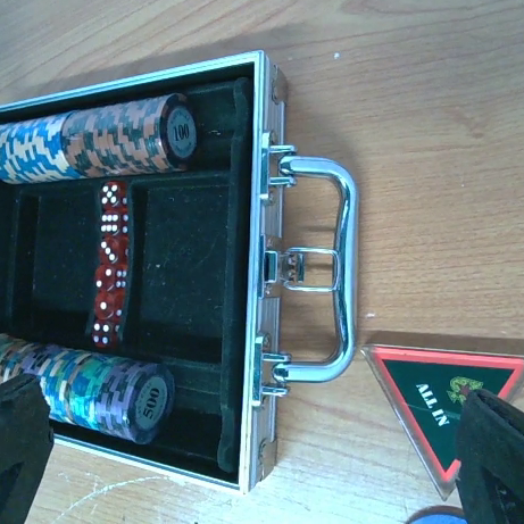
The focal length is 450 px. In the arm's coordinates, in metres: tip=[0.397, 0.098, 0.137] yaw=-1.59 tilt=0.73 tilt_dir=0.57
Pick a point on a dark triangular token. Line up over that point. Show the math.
Dark triangular token: at (427, 384)
Spot straight below the gripper: (377, 344)
Error right in the picture ≈ 0.021 m
Error up in the picture ≈ -0.017 m
Picture right, in the arm's axes = (cos(yaw), sin(yaw)) = (cos(-1.59), sin(-1.59)) = (-0.019, -1.000)
Picture up, in the arm's axes = (-sin(yaw), cos(yaw)) = (1.000, -0.019)
Move = error right * picture right + error up * picture up = 0.021 * (-0.019, -1.000) + (-0.017) * (1.000, -0.019) = (-0.017, -0.021) m
Target = tip + move = (0.397, 0.098) + (-0.017, -0.021) = (0.380, 0.077) m
Length of the move = sqrt((-0.017)^2 + (-0.021)^2) = 0.027 m
Lined up before moving (within 0.02 m)? 0.027 >= 0.02, so no
